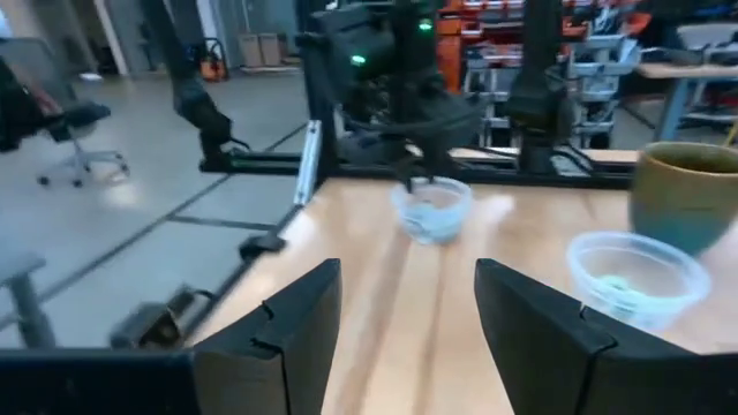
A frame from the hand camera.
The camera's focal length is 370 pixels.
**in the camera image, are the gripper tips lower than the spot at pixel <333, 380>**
No.

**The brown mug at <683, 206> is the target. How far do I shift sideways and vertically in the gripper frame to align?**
You'd move 303mm right and 72mm down.

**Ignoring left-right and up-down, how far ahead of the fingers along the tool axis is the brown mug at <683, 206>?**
253mm more.

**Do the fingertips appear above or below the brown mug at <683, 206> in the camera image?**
The fingertips appear below the brown mug at <683, 206> in the camera image.

